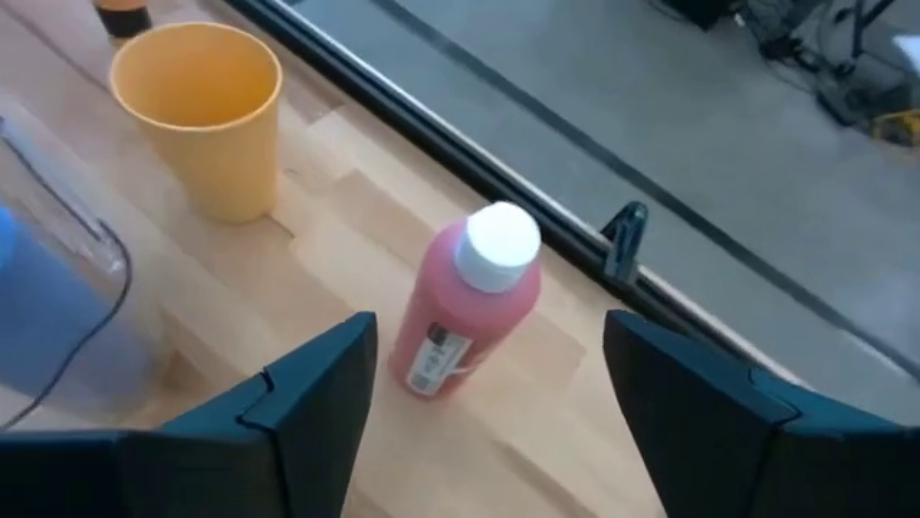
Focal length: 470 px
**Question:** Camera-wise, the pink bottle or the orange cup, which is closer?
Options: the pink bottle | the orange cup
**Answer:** the pink bottle

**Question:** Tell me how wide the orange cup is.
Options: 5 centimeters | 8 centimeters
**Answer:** 8 centimeters

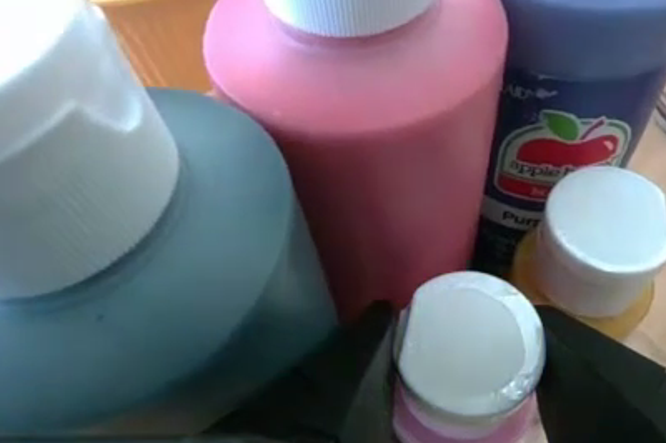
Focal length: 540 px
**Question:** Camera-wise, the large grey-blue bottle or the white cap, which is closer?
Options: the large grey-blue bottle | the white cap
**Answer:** the large grey-blue bottle

